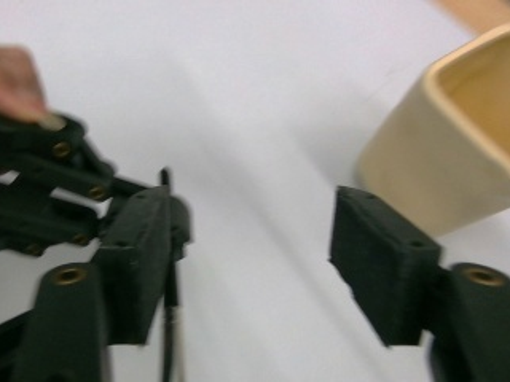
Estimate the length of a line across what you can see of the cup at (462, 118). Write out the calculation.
Actual size ≈ 8.3 cm
Opposite edges: (437, 61), (503, 210)
Size in pixels = √((503 - 437)² + (210 - 61)²) = 163 px
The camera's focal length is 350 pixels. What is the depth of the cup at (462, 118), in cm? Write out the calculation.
Depth = focal length × actual size / size in pixels = 350 × 8.3 / 163 = 17.8 cm
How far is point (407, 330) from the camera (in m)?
0.075
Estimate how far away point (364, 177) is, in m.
0.262
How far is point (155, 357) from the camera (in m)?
0.226
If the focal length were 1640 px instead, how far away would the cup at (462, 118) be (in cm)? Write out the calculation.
Depth = focal length × actual size / size in pixels = 1640 × 8.3 / 163 = 83.5 cm
